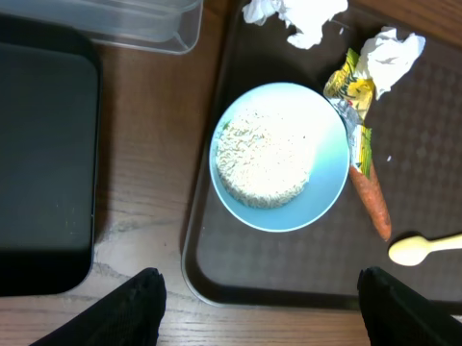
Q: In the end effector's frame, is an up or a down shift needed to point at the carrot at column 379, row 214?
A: Down
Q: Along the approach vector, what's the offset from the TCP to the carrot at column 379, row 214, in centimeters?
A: 19.7 cm
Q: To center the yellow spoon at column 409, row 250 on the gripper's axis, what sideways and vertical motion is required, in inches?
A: Right: 6.6 in, then down: 6.2 in
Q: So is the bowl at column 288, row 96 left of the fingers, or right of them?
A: Right
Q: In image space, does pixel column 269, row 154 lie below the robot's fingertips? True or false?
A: False
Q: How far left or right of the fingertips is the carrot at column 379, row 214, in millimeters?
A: Right: 124 mm
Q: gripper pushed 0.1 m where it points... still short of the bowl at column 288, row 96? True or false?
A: True
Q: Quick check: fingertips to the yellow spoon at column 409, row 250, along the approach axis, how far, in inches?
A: 8.1 in
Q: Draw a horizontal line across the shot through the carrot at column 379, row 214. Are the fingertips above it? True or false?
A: False
